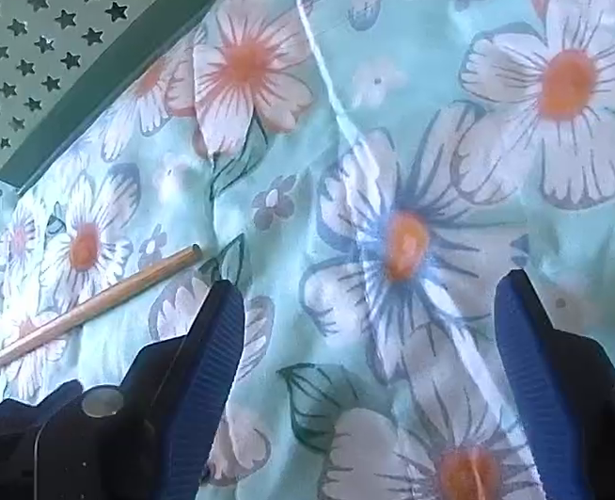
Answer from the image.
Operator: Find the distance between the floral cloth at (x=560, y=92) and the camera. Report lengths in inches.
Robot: 5.4
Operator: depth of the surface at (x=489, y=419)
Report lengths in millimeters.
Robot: 129
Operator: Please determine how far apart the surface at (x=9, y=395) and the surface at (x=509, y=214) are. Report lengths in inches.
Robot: 9.6
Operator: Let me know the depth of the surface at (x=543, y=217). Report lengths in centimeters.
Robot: 13.2
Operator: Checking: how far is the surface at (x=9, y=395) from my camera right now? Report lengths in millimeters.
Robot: 254
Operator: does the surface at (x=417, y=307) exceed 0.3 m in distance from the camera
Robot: no
